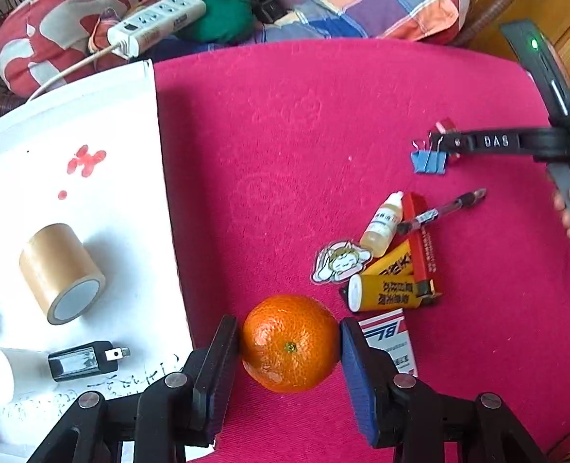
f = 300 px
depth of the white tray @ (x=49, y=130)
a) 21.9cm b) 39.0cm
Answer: a)
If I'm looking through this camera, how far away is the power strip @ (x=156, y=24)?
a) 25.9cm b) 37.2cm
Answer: a)
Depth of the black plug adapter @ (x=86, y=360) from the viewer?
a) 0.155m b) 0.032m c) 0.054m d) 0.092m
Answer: a)
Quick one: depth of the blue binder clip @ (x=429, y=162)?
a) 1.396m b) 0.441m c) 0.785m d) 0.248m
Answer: d)
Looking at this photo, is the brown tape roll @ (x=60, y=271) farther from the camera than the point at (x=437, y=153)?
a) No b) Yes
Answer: a)
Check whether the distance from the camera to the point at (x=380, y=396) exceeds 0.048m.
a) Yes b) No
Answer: a)
